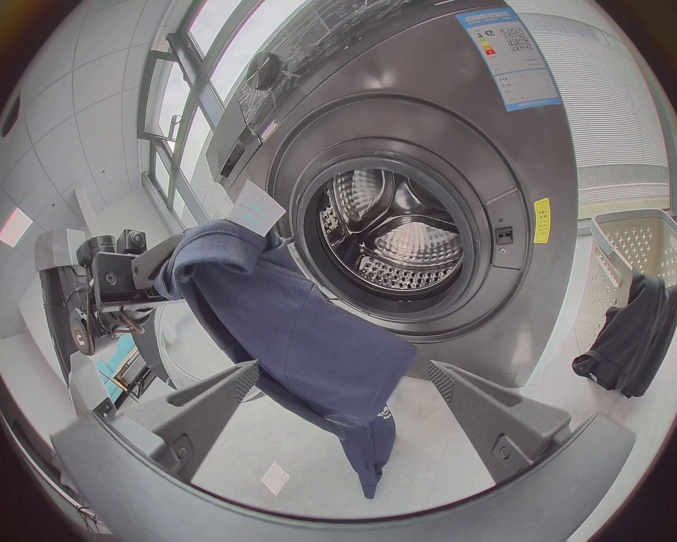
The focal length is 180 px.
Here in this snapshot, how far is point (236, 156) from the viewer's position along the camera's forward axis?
11.43 inches

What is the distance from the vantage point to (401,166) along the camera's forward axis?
190mm

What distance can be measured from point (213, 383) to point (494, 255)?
0.299m

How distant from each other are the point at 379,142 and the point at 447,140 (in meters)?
0.077

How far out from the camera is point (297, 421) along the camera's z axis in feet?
1.807

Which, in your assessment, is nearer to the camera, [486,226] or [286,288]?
[286,288]

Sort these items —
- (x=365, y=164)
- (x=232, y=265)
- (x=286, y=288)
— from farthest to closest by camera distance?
(x=365, y=164) > (x=286, y=288) > (x=232, y=265)

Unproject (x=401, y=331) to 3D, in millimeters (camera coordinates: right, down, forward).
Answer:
(142, 141, 396)

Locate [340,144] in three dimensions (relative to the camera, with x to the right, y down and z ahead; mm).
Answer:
(1, -165, 212)

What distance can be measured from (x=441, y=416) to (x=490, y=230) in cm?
49.8

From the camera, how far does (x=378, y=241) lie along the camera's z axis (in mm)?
633

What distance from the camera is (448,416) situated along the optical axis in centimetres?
36.6

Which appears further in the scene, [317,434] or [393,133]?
[317,434]

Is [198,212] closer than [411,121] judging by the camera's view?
No

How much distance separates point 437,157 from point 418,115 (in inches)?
1.99

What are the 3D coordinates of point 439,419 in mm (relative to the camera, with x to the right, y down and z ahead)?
(271, 407, 373)

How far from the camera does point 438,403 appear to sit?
409 mm

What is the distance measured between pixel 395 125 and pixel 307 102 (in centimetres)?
11.6

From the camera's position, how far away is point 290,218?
345 millimetres

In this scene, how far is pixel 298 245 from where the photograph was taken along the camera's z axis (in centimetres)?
38.5

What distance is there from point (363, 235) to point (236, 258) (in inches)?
22.63

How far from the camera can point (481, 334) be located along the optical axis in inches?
10.62

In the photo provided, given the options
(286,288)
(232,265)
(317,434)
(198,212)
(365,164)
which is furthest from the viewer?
(198,212)
